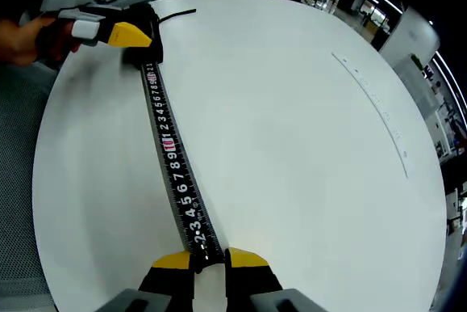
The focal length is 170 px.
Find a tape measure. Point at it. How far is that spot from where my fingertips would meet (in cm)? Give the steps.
Where the fingertips would meet: pixel (216, 248), depth: about 12.5 cm
Tape measure: pixel (191, 217), depth: about 11.7 cm
Ahead = object depth - fingertip depth = 11.7 - 12.5 = -0.8 cm
Right of the fingertips: about -1.8 cm
Down from the fingertips: about -2.9 cm
Total distance = sqrt(ahead^2 + right^2 + down^2) = sqrt((-0.8)^2 + (-1.8)^2 + (-2.9)^2) = 3.5 cm
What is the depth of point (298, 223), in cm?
13.2
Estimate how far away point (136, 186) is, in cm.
14.0
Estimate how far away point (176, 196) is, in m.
0.121
